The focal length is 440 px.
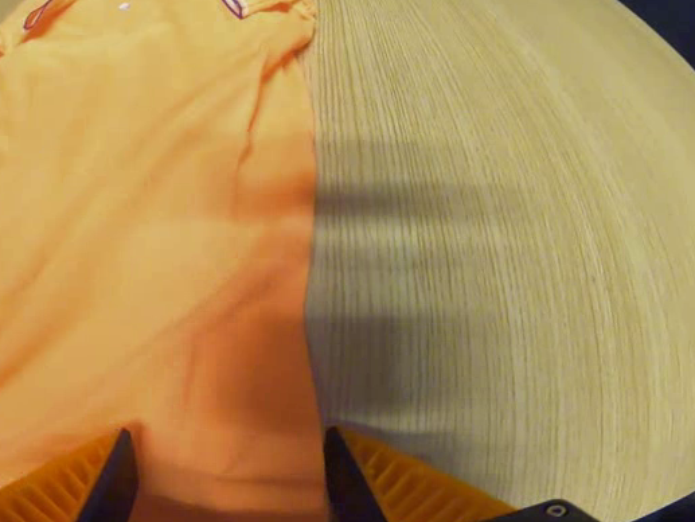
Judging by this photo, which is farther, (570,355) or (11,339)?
(570,355)

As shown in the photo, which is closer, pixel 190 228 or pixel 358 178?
pixel 190 228

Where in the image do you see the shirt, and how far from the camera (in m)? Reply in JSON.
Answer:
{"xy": [109, 219], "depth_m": 0.166}

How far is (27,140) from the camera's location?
0.185 meters

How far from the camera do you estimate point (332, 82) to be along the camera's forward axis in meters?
0.234

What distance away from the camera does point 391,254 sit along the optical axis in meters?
0.180

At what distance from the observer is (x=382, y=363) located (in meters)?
0.157

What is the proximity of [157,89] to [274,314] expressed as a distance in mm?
164

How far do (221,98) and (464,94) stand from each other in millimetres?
144

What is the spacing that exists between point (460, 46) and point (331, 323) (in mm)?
244

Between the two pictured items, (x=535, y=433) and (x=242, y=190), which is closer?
(x=535, y=433)

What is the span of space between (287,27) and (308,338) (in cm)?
23.3

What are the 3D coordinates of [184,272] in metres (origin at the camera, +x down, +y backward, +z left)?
(0.005, -0.160, 0.063)

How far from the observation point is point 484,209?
0.645ft

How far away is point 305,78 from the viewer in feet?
0.768

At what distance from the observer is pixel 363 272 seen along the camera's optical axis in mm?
174

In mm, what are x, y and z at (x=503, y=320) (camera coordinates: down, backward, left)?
(27, -170, -66)

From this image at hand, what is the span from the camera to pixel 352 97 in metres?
0.227
